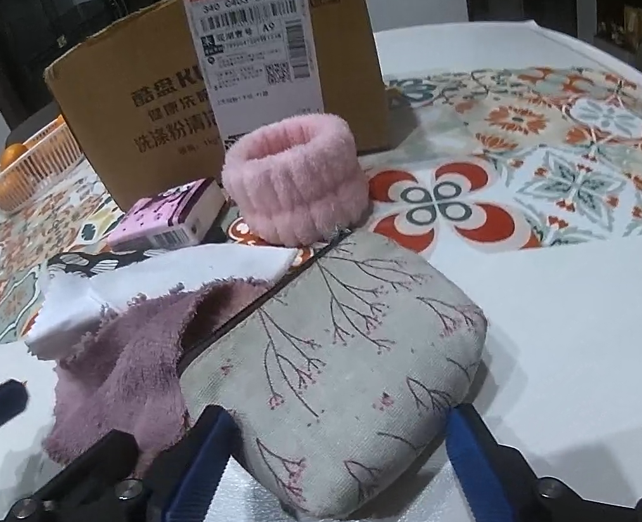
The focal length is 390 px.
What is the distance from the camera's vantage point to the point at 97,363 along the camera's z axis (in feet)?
0.505

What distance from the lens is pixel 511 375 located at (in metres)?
0.130

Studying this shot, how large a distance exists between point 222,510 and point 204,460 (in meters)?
0.054

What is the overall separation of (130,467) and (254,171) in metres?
0.143

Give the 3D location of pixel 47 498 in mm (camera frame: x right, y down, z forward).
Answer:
(-83, 66, 78)

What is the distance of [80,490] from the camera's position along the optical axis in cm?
8.8

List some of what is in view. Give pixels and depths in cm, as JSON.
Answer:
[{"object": "grey floral pouch", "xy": [333, 365], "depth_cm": 11.4}]

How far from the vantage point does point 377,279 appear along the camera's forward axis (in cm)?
13.6

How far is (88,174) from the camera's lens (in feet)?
1.542

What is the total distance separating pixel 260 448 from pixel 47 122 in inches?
38.68

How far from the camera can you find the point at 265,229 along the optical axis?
209 mm

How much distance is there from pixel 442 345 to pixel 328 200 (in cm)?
10.6

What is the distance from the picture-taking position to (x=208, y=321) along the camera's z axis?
0.473 feet

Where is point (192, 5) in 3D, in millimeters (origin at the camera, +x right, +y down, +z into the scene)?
(-79, -159, 194)

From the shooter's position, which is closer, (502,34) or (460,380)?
(460,380)

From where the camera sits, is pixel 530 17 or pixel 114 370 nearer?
pixel 114 370

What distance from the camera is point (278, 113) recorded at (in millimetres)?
250

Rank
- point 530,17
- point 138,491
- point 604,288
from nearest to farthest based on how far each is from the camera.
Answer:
1. point 138,491
2. point 604,288
3. point 530,17
